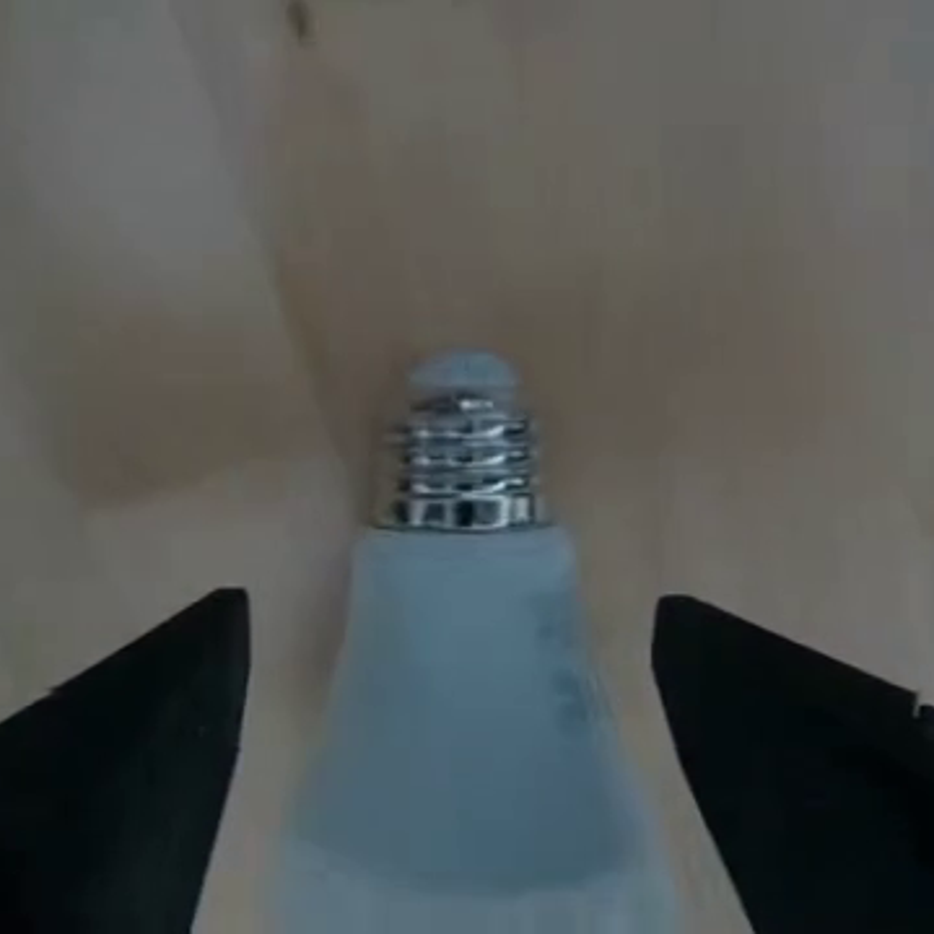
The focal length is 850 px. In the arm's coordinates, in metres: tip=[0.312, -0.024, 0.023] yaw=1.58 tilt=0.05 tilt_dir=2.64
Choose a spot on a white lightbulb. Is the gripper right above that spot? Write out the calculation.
White lightbulb: pixel (452, 727)
Where the gripper would land: (448, 593)
Gap right in the image ≈ 0.000 m
Gap up in the image ≈ -0.016 m
Image right, in the arm's axes = (cos(yaw), sin(yaw)) = (cos(1.58), sin(1.58)) = (-0.009, 1.000)
Image up, in the arm's axes = (-sin(yaw), cos(yaw)) = (-1.000, -0.009)
Move = gap right × image right + gap up × image up = 0.000 × (-0.009, 1.000) + (-0.016) × (-1.000, -0.009) = (0.016, 0.000) m
Goal = tip + move = (0.312, -0.024) + (0.016, 0.000) = (0.328, -0.024) m
Length of the move = √(0.016² + 0.000²) = 0.016 m
Lined up (within 0.02 m)? 0.016 < 0.02, so yes
